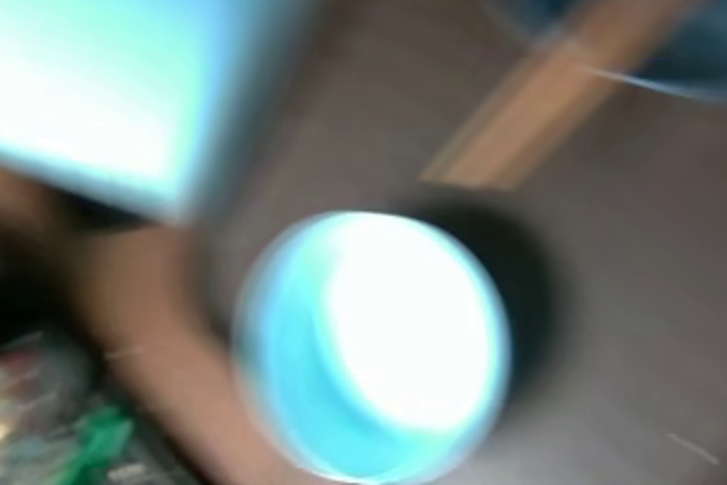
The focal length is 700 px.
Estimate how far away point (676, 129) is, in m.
0.282
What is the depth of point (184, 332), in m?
0.435
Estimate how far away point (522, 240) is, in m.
0.315
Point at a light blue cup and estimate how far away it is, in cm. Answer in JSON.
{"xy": [370, 323], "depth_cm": 35.5}
